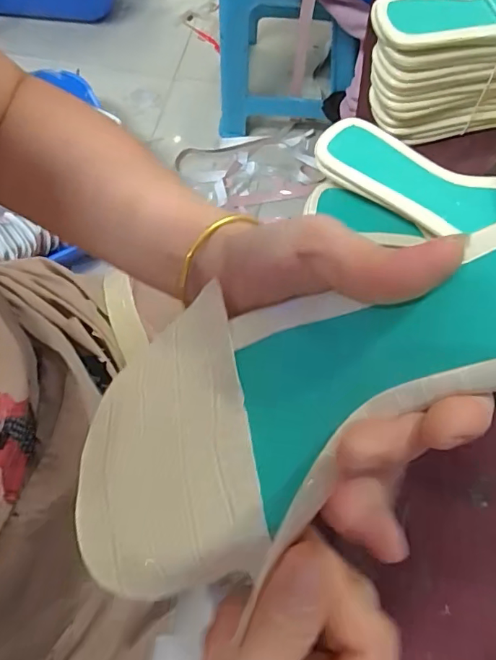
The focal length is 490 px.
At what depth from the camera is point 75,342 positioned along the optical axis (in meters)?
0.433

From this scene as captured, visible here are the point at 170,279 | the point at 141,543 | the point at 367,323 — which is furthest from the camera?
the point at 170,279

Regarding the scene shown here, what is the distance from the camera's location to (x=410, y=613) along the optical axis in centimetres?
33.1

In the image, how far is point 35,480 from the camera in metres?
0.339

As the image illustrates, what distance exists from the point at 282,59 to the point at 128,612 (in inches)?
54.35

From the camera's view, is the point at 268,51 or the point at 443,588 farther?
the point at 268,51

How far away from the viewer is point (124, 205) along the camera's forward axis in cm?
25.5

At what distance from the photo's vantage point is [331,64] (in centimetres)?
128.4

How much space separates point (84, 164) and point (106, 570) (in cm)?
19.1

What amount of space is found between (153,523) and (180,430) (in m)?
0.034

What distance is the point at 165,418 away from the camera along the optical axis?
0.694 feet

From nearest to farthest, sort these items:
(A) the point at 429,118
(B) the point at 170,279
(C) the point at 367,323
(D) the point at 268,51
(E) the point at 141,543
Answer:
(C) the point at 367,323 < (E) the point at 141,543 < (B) the point at 170,279 < (A) the point at 429,118 < (D) the point at 268,51

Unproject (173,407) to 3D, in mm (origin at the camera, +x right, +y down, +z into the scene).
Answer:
(-29, 29, 211)

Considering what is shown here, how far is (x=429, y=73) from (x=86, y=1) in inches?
55.44

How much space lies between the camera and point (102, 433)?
22.0 centimetres

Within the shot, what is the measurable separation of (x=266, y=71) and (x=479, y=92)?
1.144 metres

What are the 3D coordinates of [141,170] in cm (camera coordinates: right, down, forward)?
(-5.7, -8.8, 26.2)

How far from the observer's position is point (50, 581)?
13.98 inches

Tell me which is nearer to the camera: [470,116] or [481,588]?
[481,588]

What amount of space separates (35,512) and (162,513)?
16.6 cm

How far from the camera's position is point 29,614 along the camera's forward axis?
14.00 inches

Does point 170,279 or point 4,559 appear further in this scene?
point 4,559

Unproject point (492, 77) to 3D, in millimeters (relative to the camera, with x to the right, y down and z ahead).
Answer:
(210, -218, 373)
